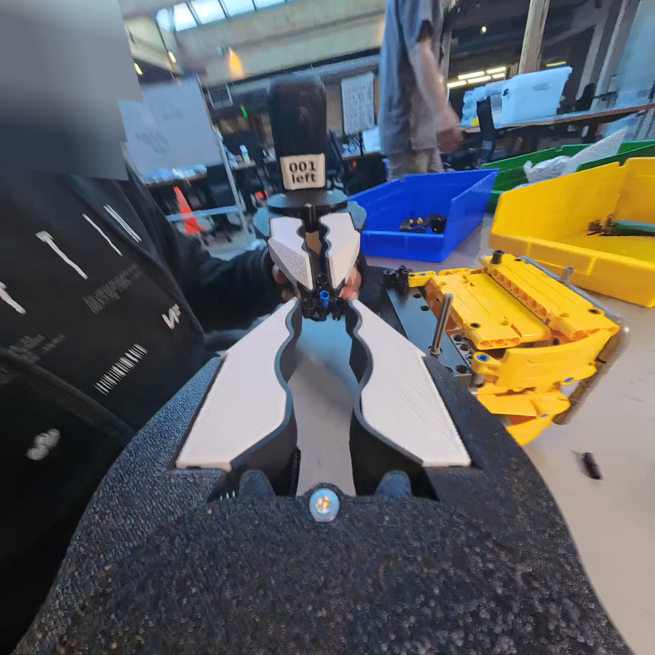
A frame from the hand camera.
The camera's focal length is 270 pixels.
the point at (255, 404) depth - 7.7 cm
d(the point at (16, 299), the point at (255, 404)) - 20.6 cm
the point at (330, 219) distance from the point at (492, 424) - 18.8 cm
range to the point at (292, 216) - 23.3 cm
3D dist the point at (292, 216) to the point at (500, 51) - 742.5 cm
